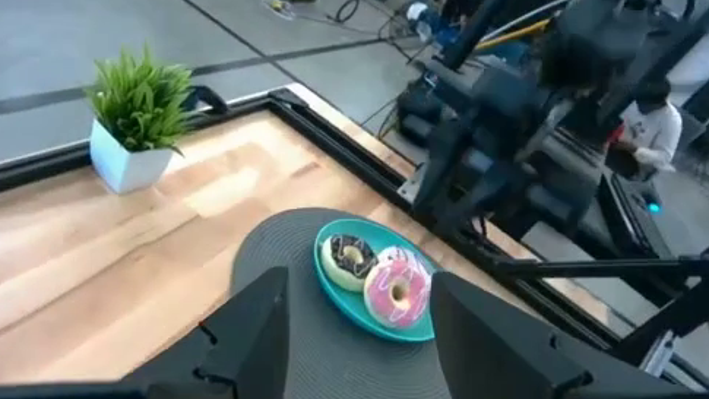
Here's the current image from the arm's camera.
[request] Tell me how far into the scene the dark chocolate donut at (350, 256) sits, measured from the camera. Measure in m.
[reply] 0.557 m
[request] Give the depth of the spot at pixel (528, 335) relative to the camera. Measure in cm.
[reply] 7.6 cm
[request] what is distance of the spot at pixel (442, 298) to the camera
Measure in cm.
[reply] 10.2 cm
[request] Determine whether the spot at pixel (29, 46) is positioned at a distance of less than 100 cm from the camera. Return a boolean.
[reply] false
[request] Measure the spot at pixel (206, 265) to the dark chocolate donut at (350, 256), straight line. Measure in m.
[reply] 0.167 m
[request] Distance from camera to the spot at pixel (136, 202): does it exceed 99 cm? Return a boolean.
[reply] false
